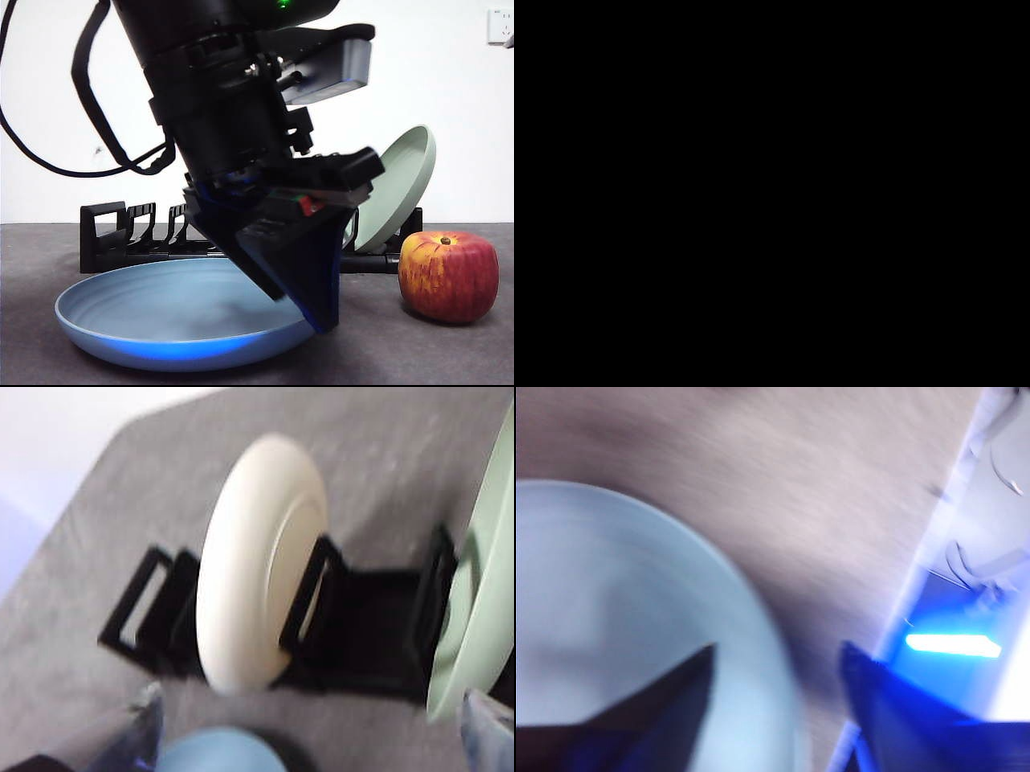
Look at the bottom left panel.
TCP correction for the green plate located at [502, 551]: 8 centimetres right, 1 centimetre up.
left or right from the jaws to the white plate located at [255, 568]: Left.
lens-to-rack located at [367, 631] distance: 47 centimetres.
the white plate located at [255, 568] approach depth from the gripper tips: 21 centimetres.
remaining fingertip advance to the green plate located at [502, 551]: 11 centimetres.
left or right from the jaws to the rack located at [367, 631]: Right.
